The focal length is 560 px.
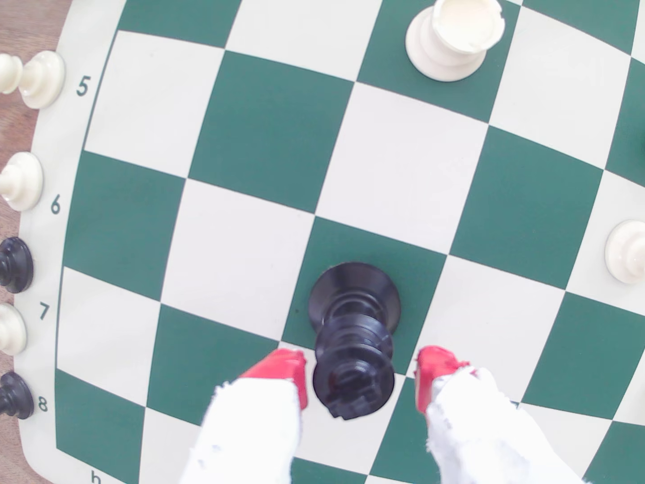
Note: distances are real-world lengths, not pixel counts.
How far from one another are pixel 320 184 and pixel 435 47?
4.7 cm

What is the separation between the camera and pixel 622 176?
0.454 feet

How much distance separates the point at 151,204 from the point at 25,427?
10.8 centimetres

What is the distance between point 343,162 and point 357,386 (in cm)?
6.6

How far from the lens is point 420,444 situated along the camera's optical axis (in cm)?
15.7

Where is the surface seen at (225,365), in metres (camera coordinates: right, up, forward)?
(-0.029, -0.036, 0.156)

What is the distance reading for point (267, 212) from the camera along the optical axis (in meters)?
0.15

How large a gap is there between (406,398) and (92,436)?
0.11 meters

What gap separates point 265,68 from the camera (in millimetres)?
140

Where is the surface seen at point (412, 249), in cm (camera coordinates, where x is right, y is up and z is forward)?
(2.4, -0.2, 14.6)

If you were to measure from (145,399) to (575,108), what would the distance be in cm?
15.6

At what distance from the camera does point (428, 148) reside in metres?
0.14

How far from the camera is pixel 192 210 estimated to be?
14.9 centimetres

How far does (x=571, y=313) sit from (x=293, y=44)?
4.30 inches

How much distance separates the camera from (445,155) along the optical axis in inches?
5.56

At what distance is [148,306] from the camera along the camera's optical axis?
155 millimetres

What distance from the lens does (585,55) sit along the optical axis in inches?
5.23

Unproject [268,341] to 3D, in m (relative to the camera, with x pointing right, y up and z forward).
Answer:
(-0.015, -0.028, 0.154)
